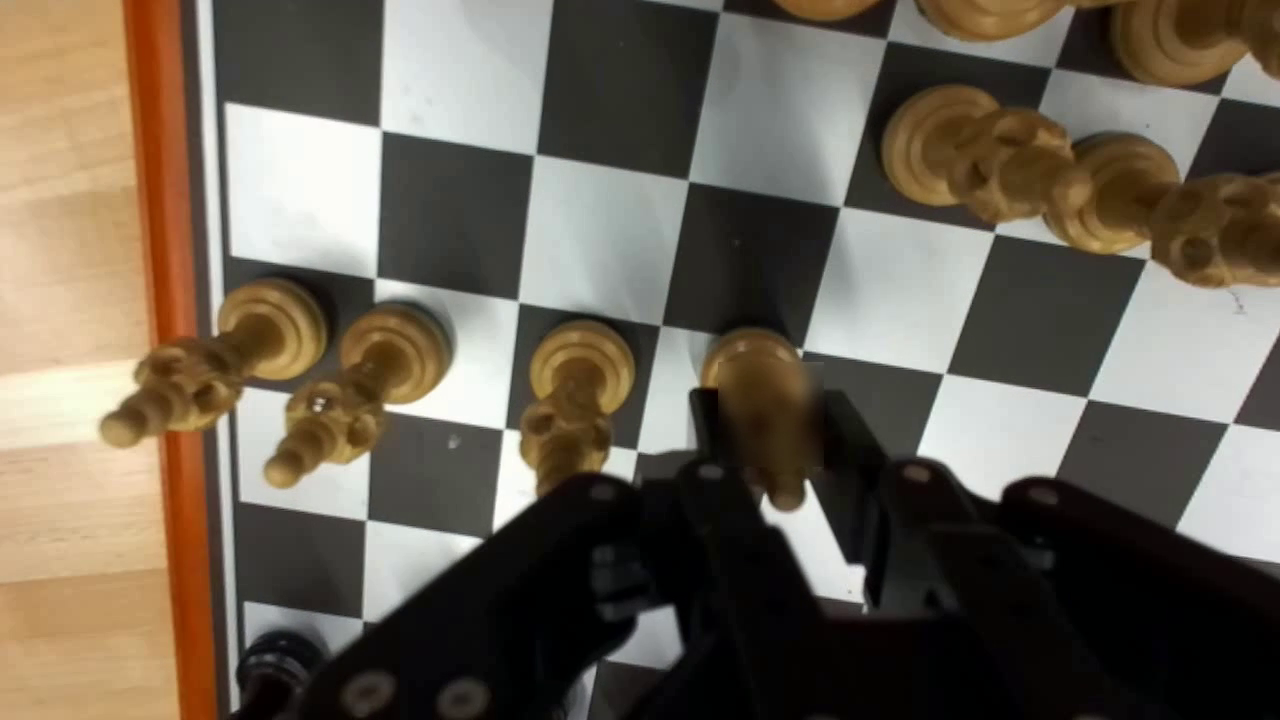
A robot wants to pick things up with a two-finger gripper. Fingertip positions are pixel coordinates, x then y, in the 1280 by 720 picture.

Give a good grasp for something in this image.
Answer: [[280, 337], [419, 460]]

